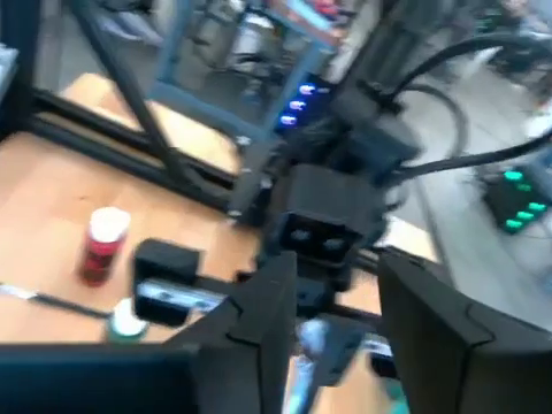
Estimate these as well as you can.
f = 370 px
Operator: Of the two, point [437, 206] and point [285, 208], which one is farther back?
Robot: The more distant is point [437, 206].
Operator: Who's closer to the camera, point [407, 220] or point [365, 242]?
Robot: Point [365, 242], by the look of it.
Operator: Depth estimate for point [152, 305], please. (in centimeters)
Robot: 22.2 cm, roughly.
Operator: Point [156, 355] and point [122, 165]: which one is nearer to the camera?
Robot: Point [156, 355], I think.
